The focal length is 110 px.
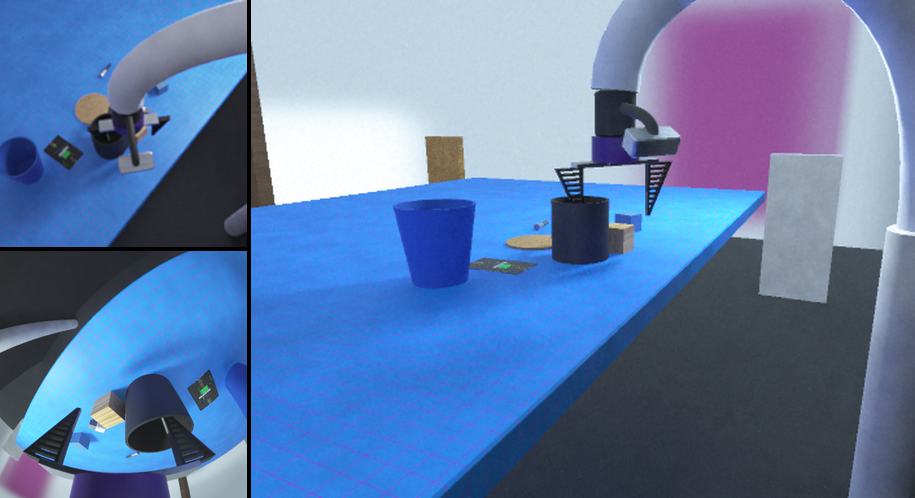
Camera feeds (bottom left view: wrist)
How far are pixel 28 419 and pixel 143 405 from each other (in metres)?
0.345

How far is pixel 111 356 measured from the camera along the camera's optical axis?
15.4cm

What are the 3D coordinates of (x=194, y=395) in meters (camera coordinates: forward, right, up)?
(0.181, 0.131, -0.038)

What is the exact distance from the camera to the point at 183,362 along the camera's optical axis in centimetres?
15.4

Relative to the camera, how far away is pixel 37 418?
229 millimetres

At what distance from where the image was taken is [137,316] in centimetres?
12.9

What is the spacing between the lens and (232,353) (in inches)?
5.59

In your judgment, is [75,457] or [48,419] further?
[75,457]

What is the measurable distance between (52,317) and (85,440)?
0.780 m

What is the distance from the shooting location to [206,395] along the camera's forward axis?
18.2 cm

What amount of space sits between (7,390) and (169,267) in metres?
2.691

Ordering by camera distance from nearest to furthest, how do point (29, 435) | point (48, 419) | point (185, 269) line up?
point (185, 269)
point (48, 419)
point (29, 435)

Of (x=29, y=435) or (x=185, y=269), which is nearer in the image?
(x=185, y=269)

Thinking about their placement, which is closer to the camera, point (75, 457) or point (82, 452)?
point (82, 452)

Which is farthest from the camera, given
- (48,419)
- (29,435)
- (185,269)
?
(29,435)

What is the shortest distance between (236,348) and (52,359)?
1396 mm

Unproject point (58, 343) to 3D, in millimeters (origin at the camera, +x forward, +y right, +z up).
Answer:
(1019, -675, 322)

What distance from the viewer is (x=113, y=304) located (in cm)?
12.3

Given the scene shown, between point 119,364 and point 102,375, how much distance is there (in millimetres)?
31

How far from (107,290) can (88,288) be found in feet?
0.727

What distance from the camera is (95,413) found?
0.501ft

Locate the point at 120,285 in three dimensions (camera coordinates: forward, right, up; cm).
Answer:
(77.8, -2.4, 77.9)

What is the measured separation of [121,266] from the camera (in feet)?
2.041
